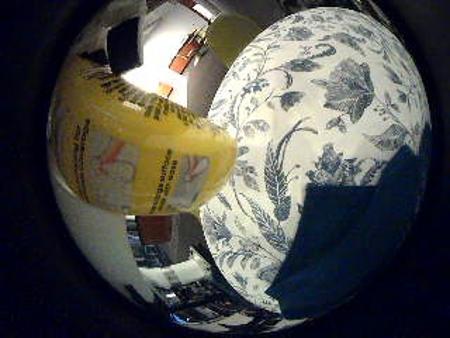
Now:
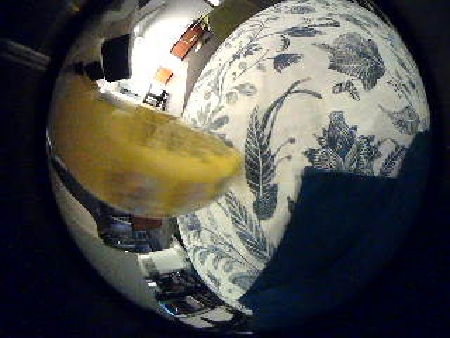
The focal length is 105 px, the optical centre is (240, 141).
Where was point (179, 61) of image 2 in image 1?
[178, 76]
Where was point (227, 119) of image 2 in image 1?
[246, 148]
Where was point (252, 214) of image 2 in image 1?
[273, 218]
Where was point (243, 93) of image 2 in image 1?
[258, 128]
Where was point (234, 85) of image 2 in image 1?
[249, 119]
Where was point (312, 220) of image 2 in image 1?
[315, 217]
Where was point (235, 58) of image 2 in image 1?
[246, 92]
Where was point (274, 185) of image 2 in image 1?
[288, 196]
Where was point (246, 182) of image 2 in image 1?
[268, 196]
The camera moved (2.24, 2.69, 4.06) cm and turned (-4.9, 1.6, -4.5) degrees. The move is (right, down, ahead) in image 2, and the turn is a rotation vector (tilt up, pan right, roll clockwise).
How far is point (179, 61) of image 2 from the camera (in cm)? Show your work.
Same point in image 1: (178, 76)
Lens distortion: too large to triangulate
Estimated depth ≈ 305.0 cm
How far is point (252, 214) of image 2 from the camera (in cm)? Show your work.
Same point in image 1: (273, 218)
Lens distortion: too large to triangulate
Estimated depth ≈ 9.0 cm
